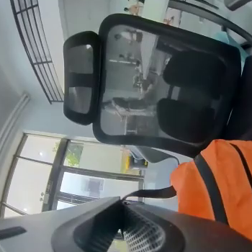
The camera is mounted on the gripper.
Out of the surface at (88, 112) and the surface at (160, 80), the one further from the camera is the surface at (88, 112).
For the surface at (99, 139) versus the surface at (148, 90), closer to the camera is the surface at (148, 90).
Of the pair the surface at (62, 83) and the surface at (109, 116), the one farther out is the surface at (62, 83).
